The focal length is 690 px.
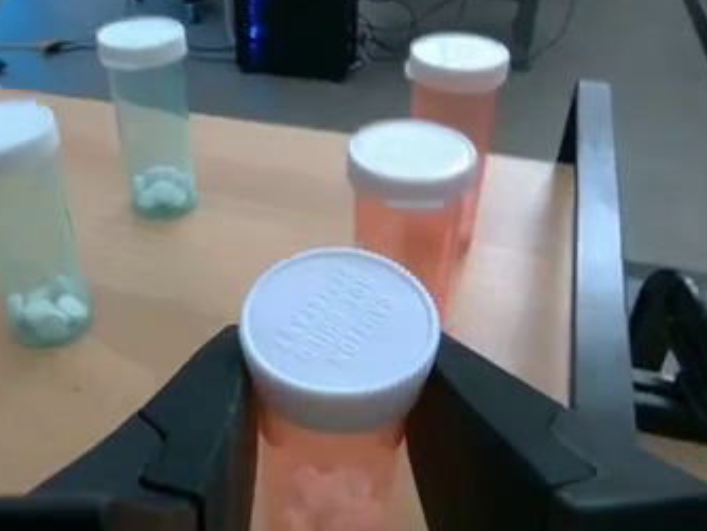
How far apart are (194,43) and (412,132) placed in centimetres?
309.4

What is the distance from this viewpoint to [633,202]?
2096 mm

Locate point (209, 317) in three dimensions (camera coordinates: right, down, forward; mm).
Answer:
(-42, 15, 194)

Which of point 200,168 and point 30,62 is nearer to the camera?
point 200,168

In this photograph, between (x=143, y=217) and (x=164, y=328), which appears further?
(x=143, y=217)

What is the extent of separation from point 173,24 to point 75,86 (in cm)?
272.8

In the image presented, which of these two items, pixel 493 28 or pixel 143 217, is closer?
pixel 143 217

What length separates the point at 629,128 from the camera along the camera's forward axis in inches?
96.69

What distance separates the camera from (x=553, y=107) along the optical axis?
8.436 ft

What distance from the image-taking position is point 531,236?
0.756ft

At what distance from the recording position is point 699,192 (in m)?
2.15

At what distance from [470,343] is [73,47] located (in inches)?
125.77

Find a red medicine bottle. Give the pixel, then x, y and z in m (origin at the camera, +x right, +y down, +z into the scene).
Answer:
[336,408], at (-0.002, 0.018, 0.090)

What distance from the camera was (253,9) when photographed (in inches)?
103.17

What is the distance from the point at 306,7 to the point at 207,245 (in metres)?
2.56

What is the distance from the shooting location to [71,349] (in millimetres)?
181

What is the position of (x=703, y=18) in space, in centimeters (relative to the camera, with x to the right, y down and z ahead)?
(162.5, -116.4, 336.8)

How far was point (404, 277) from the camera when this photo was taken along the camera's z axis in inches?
3.92
